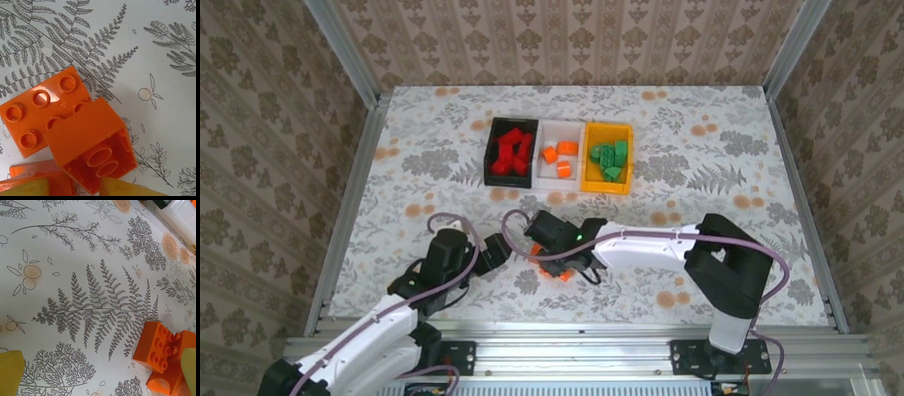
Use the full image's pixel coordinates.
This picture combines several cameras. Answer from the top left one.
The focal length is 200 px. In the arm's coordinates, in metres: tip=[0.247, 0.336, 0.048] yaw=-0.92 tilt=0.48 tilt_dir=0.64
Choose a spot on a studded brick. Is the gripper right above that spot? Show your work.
Studded brick: at (35, 116)
Spot straight below the gripper: (74, 183)
Error right in the image ≈ -0.020 m
Error up in the image ≈ 0.034 m
Image right, in the arm's axes = (cos(yaw), sin(yaw)) = (cos(-0.92), sin(-0.92)) = (0.606, -0.796)
Image up, in the arm's axes = (-sin(yaw), cos(yaw)) = (0.796, 0.606)
Move = error right · image right + error up · image up = -0.020 · (0.606, -0.796) + 0.034 · (0.796, 0.606) = (0.015, 0.037) m
New position = tip + move = (0.247, 0.336) + (0.015, 0.037) = (0.262, 0.373) m
Length of the move = √(0.015² + 0.037²) = 0.040 m
Lined up (within 0.02 m)? 0.040 ≥ 0.02, so no
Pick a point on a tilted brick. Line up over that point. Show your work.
Tilted brick: at (91, 141)
Spot straight below the gripper: (74, 183)
Error right in the image ≈ 0.007 m
Error up in the image ≈ 0.022 m
Image right, in the arm's axes = (cos(yaw), sin(yaw)) = (cos(-0.92), sin(-0.92)) = (0.606, -0.796)
Image up, in the arm's axes = (-sin(yaw), cos(yaw)) = (0.796, 0.606)
Move = error right · image right + error up · image up = 0.007 · (0.606, -0.796) + 0.022 · (0.796, 0.606) = (0.022, 0.008) m
New position = tip + move = (0.247, 0.336) + (0.022, 0.008) = (0.269, 0.344) m
Length of the move = √(0.022² + 0.008²) = 0.023 m
Lined up to begin with (within 0.02 m)? 0.023 ≥ 0.02, so no
